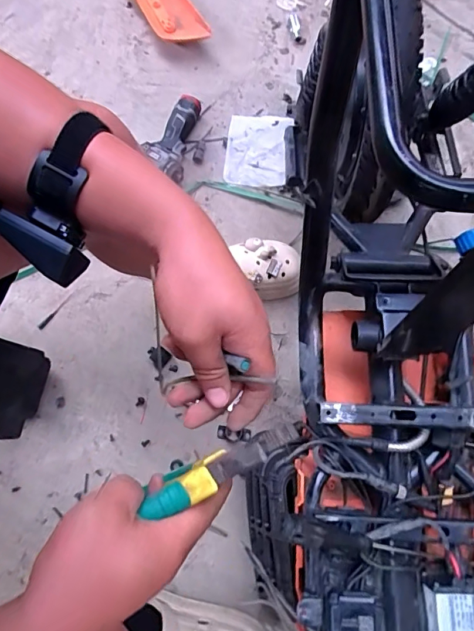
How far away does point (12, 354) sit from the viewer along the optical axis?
2.315 feet

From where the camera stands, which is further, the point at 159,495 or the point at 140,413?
the point at 140,413

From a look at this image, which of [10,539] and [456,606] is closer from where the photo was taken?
[456,606]

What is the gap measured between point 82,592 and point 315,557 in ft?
1.119

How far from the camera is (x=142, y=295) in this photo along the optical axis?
2.895ft

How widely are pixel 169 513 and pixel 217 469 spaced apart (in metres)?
0.041

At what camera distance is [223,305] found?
28.0 centimetres

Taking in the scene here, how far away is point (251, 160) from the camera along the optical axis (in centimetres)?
93.8

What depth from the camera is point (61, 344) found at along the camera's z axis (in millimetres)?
865

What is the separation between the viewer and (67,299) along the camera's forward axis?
0.890m

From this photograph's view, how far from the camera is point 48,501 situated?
0.795 metres

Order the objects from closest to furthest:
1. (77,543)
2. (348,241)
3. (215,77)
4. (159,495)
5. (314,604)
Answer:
(77,543) < (159,495) < (314,604) < (348,241) < (215,77)

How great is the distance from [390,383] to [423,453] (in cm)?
8.8

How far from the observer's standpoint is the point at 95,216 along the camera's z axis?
293 millimetres

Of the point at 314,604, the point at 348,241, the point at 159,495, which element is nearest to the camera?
the point at 159,495

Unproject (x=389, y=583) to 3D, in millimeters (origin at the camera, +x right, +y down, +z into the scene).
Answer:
(172, 303, 519)

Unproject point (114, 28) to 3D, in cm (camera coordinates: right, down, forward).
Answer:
(-29.6, -69.2, 102.0)

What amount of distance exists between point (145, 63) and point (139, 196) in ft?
2.942

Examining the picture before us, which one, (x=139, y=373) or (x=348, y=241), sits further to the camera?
(x=139, y=373)

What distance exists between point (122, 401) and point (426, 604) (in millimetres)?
562

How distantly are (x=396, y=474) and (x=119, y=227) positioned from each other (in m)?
0.440

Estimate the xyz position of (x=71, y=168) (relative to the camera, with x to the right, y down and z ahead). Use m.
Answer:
(-0.111, -0.098, 0.284)

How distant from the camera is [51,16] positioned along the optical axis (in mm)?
1062
